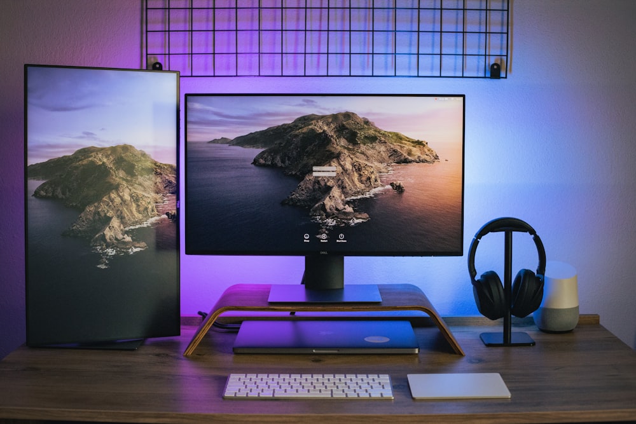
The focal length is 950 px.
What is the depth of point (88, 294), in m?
1.90
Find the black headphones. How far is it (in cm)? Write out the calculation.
Location: (521, 283)
Opposite edges: (506, 218), (506, 312)
Size in pixels = 312 - 218 = 94 px
Real size ≈ 19.1 cm
Distance from the camera = focal length * real size / size in pixels = 950 * 19.1 / 94 = 193.0 cm
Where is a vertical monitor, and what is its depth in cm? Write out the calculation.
Location: (101, 204)
Opposite edges: (101, 68), (101, 341)
Size in pixels = 341 - 68 = 273 px
Real size ≈ 54.8 cm
Distance from the camera = focal length * real size / size in pixels = 950 * 54.8 / 273 = 190.7 cm
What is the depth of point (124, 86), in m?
1.90
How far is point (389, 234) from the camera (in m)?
1.92
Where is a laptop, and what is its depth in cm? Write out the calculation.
Location: (325, 337)
Opposite edges: (236, 337), (414, 337)
Size in pixels = 414 - 236 = 178 px
Real size ≈ 35.8 cm
Distance from the camera = focal length * real size / size in pixels = 950 * 35.8 / 178 = 191.1 cm
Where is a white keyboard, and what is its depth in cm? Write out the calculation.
Location: (308, 386)
Opposite edges: (226, 386), (390, 386)
Size in pixels = 390 - 226 = 164 px
Real size ≈ 29.2 cm
Distance from the camera = focal length * real size / size in pixels = 950 * 29.2 / 164 = 169.1 cm
